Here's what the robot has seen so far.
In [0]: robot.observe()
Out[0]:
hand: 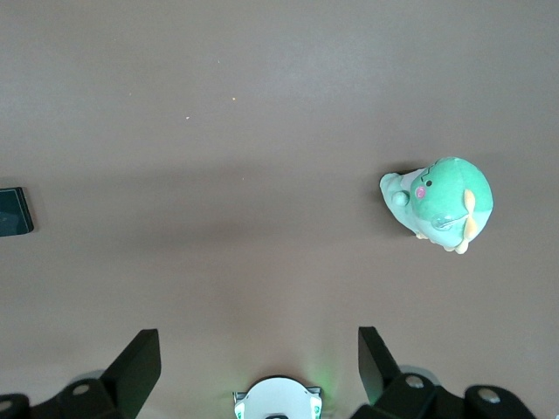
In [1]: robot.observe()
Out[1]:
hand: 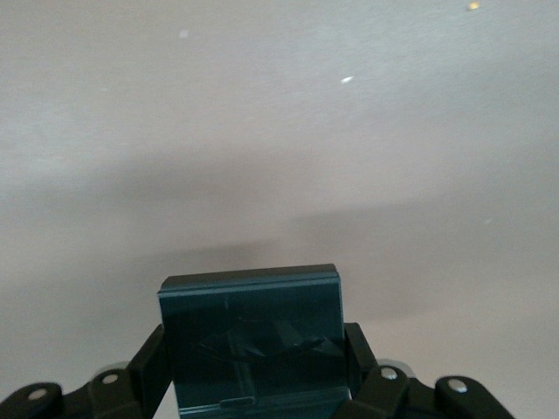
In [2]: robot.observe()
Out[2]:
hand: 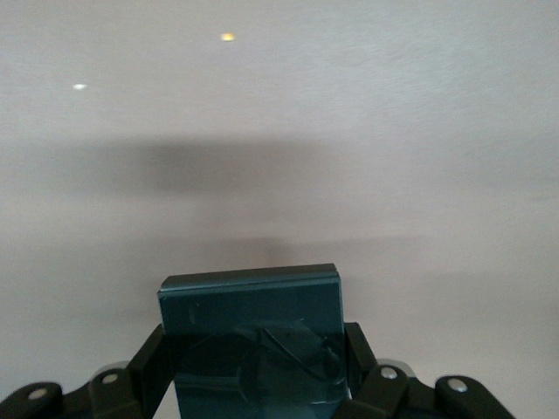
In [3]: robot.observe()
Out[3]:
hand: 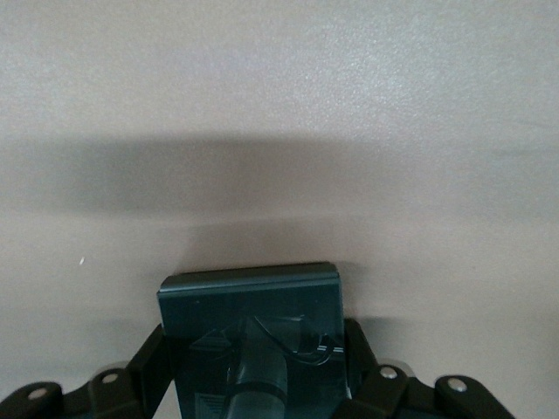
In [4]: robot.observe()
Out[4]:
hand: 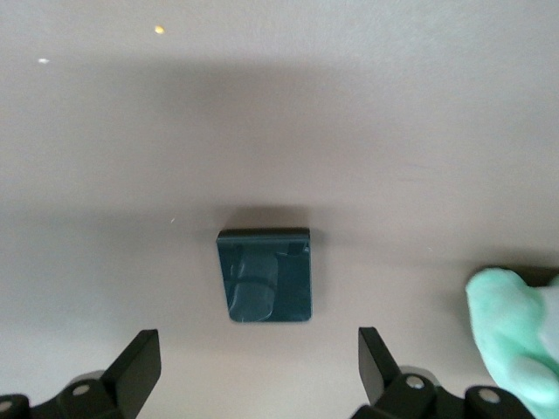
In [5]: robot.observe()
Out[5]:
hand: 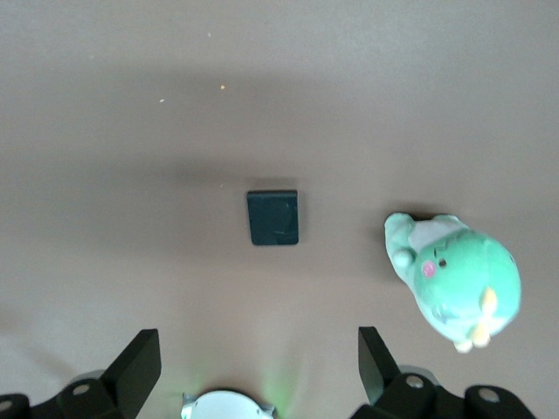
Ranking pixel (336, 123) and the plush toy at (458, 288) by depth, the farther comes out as pixel (336, 123).
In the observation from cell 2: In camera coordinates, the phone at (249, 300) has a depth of 13.0 centimetres.
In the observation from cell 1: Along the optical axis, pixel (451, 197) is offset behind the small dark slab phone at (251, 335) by 8.9 centimetres.
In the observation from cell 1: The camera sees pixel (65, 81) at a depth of 19.4 centimetres.
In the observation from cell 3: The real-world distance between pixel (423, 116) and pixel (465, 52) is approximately 2.6 centimetres.
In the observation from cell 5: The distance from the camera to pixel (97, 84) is 43.6 centimetres.
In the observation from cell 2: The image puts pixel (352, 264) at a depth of 20.0 centimetres.
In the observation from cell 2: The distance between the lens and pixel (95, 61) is 17.3 centimetres.
